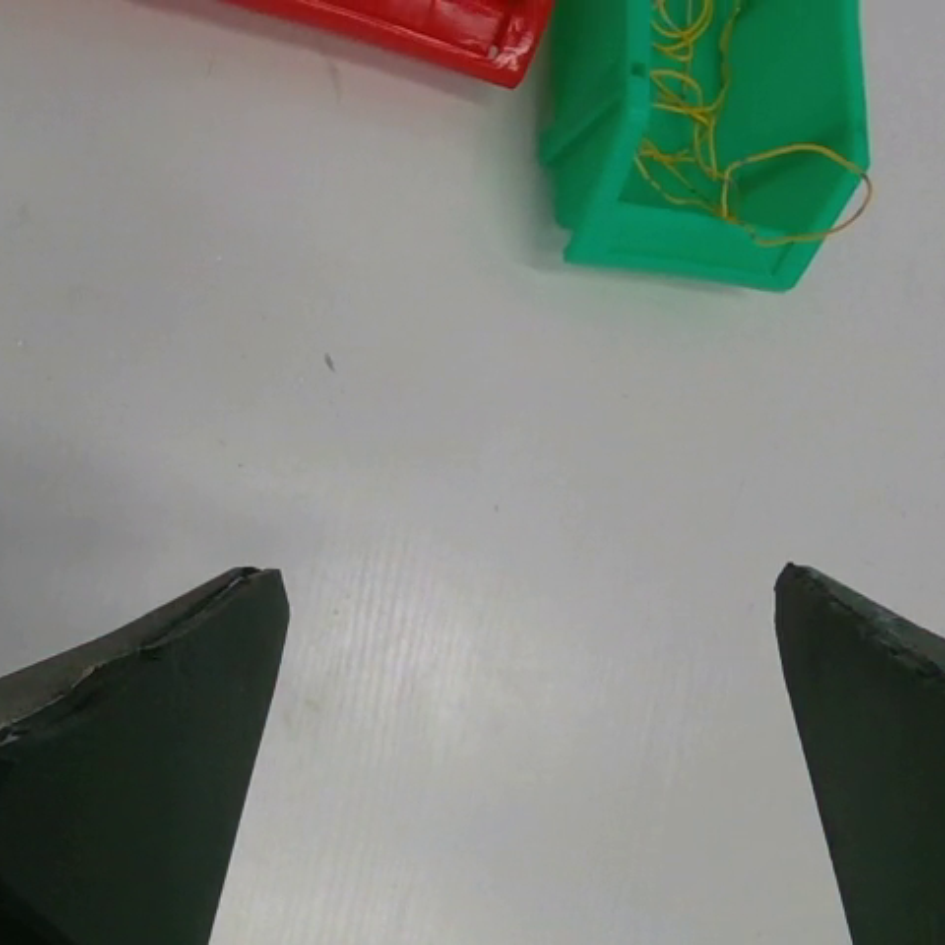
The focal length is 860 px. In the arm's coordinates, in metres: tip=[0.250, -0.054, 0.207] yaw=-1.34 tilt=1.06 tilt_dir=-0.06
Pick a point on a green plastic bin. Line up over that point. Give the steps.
Green plastic bin: pixel (792, 48)
Where the gripper would land: (284, 581)
Gap right in the picture ~ 0.210 m
Gap up in the picture ~ 0.247 m
Picture right, in the arm's axes = (cos(yaw), sin(yaw)) = (cos(-1.34), sin(-1.34)) = (0.229, -0.973)
Picture up, in the arm's axes = (-sin(yaw), cos(yaw)) = (0.973, 0.229)
Move = gap right * picture right + gap up * picture up = 0.210 * (0.229, -0.973) + 0.247 * (0.973, 0.229) = (0.288, -0.148) m
Target = tip + move = (0.250, -0.054) + (0.288, -0.148) = (0.538, -0.202) m
Length of the move = sqrt(0.288**2 + (-0.148)**2) = 0.324 m
Lined up before moving (within 0.02 m)? 0.324 >= 0.02, so no
